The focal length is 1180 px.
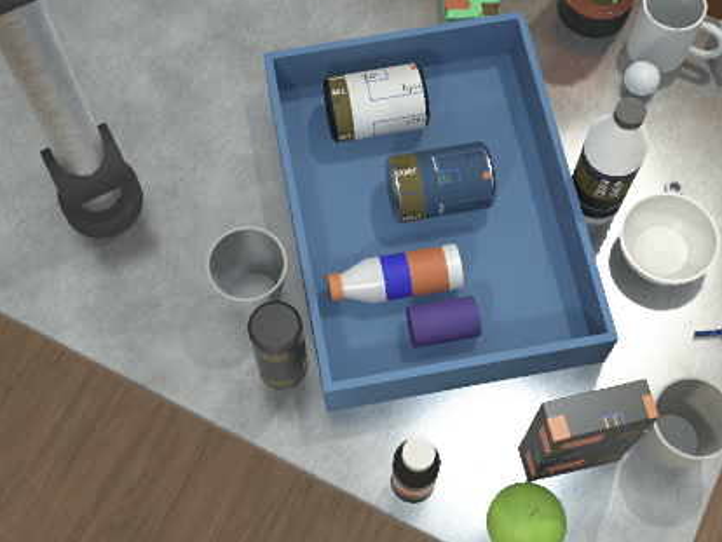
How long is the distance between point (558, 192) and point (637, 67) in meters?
0.191

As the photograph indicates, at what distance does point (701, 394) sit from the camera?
1.176 m

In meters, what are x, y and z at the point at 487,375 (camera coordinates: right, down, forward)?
(0.130, 0.108, 1.220)

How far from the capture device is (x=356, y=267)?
125.0 cm

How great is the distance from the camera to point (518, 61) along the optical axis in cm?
136.0

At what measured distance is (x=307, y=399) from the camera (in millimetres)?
1241

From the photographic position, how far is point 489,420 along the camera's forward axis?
4.046 feet

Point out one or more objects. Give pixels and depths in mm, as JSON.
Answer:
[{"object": "can", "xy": [278, 344], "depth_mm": 1123}, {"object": "bowl", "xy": [668, 239], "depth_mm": 1305}]

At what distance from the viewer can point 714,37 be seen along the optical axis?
4.523 feet

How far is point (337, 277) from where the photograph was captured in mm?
1247

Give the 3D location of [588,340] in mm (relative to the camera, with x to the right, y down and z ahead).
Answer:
(228, 70, 1187)

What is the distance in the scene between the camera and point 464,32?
1.335 meters
